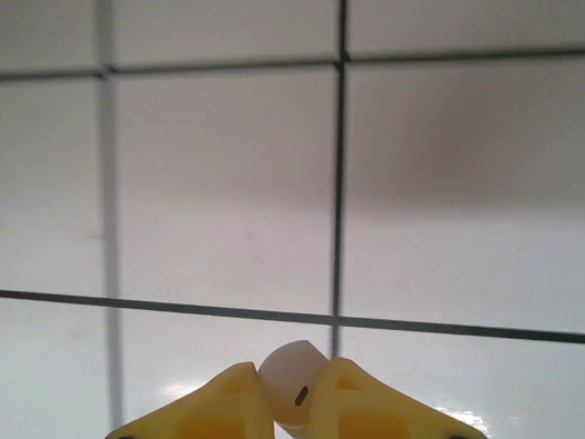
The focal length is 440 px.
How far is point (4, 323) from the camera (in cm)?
21.0
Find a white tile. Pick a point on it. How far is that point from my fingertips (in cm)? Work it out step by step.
Where the fingertips would meet: pixel (291, 391), depth ≈ 9.3 cm
White tile: pixel (485, 171), depth ≈ 15.8 cm
Forward = object depth - fingertip depth = 15.8 - 9.3 = 6.5 cm
Right of the fingertips ≈ 7.2 cm
Down from the fingertips ≈ -5.5 cm
Total distance = √(forward² + right² + down²) = √(6.5² + 7.2² + (-5.5)²) = 11.2 cm
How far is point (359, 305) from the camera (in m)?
0.173
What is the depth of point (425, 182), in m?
0.163
